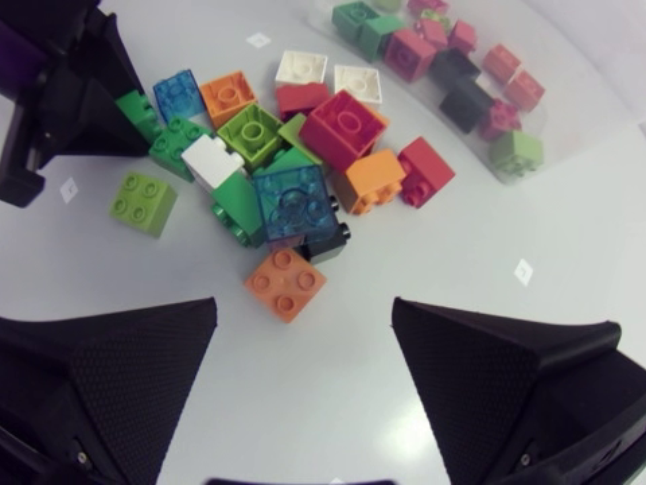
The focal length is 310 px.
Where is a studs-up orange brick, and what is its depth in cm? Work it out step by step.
Location: (287, 282)
Endpoints: (262, 261), (307, 303)
Size in pixels = sqrt((307 - 262)^2 + (303 - 261)^2) = 62 px
Physical size: about 3.2 cm
Distance from the camera = focal length * physical size / size in pixels = 310 * 3.2 / 62 = 16.0 cm
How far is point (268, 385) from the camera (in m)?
0.156
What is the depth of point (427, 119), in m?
0.212
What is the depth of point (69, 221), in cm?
17.6
